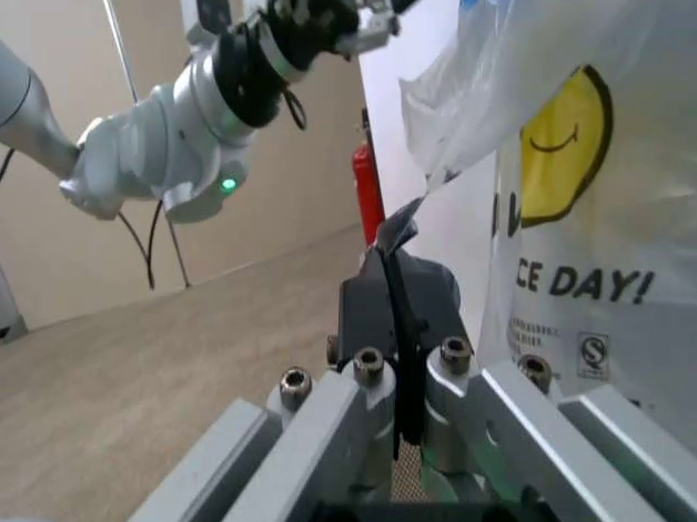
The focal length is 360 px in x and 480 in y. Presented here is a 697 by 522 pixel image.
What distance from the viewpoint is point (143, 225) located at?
2232 mm

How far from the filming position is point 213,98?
0.310 metres

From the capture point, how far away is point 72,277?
225.1 centimetres

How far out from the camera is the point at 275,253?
7.767ft

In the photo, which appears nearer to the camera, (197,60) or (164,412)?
(197,60)

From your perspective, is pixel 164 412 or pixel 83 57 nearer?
pixel 164 412

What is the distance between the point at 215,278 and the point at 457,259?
1.915m

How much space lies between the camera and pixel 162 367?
1.370 meters

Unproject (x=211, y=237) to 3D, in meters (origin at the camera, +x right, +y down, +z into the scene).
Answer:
(-0.879, -0.112, 2.299)

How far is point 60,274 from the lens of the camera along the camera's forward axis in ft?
7.348

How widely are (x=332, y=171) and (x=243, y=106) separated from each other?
6.764ft

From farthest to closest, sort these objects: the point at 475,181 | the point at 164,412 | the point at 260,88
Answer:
1. the point at 164,412
2. the point at 475,181
3. the point at 260,88

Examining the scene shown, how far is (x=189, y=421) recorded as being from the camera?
1.007m

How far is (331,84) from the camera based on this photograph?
2.262m

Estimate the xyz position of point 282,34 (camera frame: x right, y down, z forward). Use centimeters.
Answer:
(-5.0, -12.9, 27.3)

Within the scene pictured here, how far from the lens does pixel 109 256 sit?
7.380 feet

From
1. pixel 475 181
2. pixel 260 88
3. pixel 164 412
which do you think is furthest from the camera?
pixel 164 412

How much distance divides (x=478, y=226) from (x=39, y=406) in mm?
1686

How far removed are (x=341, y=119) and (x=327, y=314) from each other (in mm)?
1256

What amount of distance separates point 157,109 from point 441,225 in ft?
1.792

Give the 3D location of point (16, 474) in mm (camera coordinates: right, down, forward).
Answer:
(-969, 468, 1033)

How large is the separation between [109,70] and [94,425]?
1651mm

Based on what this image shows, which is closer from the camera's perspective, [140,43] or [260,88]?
[260,88]
